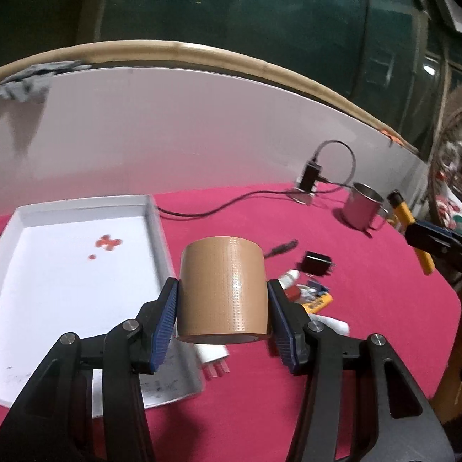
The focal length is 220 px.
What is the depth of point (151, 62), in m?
0.292
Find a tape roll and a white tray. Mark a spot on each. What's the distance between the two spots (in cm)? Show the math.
Tape roll: at (223, 294), depth ≈ 9.0 cm
White tray: at (42, 289), depth ≈ 20.3 cm
Gap in the image plane ≈ 23.4 cm
Depth gap = 20.3 - 9.0 = 11.3 cm
Total distance = √(gap in the image plane² + depth gap²) = √(23.4² + 11.3²) = 26.0 cm
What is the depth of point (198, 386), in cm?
14.7
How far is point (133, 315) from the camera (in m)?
0.217
